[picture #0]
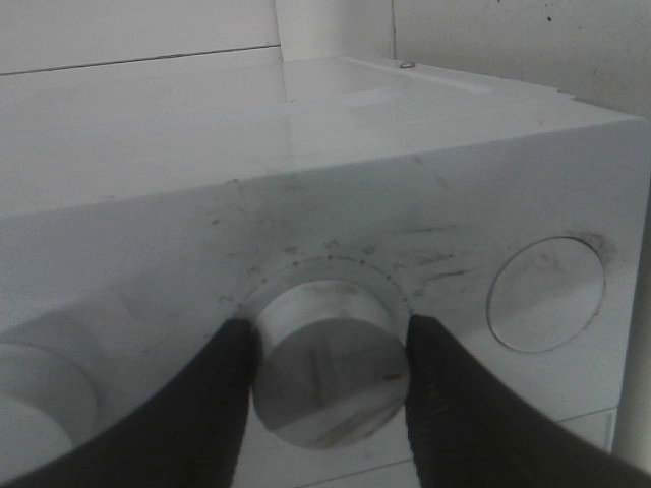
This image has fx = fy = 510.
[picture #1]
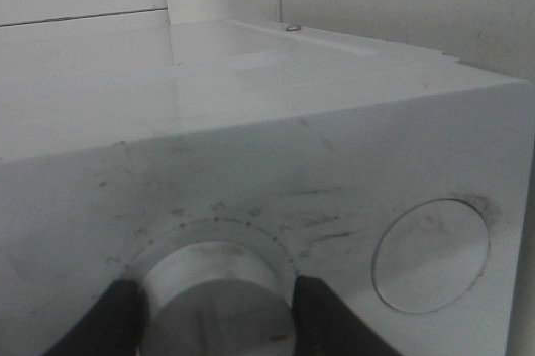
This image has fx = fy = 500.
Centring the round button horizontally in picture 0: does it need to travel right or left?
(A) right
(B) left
B
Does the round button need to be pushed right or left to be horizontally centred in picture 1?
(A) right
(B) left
B
